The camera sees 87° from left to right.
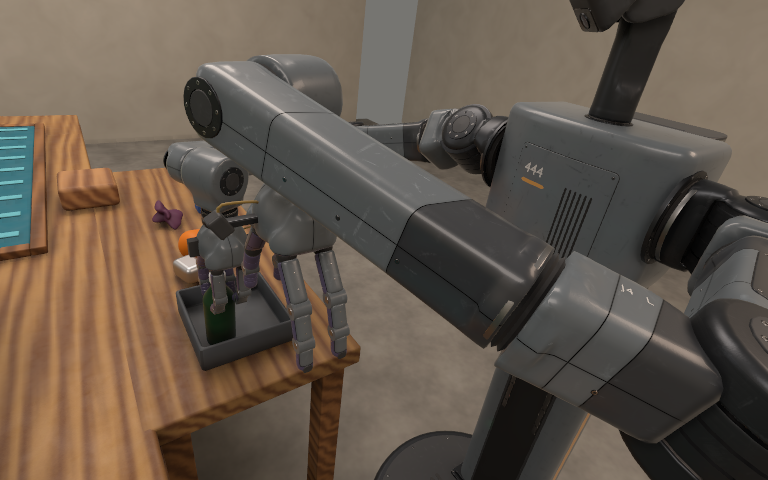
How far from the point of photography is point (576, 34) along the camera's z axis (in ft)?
14.027

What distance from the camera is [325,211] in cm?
29.7

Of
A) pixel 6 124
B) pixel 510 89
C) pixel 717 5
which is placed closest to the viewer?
pixel 6 124

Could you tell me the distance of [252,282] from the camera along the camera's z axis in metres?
0.575

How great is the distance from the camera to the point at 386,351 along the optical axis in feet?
6.988

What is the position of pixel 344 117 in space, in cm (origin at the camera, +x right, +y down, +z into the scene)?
(-56.5, -175.1, 584.9)

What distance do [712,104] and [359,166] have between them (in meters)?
4.401

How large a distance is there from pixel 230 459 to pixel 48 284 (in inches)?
36.49

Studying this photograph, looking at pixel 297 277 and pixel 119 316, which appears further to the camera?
pixel 119 316

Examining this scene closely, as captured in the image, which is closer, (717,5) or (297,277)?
(297,277)

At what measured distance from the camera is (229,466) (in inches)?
59.65

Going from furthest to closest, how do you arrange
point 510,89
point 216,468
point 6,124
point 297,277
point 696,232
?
point 510,89
point 6,124
point 216,468
point 696,232
point 297,277

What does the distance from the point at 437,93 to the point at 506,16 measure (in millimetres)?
1437

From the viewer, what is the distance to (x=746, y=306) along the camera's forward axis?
252 mm

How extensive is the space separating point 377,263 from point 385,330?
2.043 metres

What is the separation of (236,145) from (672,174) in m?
0.517

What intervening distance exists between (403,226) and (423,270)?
0.031 meters

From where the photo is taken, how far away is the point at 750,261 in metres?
0.352

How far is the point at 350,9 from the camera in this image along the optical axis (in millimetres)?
5190

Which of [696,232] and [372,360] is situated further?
[372,360]

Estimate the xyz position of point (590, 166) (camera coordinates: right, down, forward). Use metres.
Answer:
(0.291, -0.103, 0.576)

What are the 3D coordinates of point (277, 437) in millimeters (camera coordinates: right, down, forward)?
(-426, 791, 1638)

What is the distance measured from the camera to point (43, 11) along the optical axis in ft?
11.872
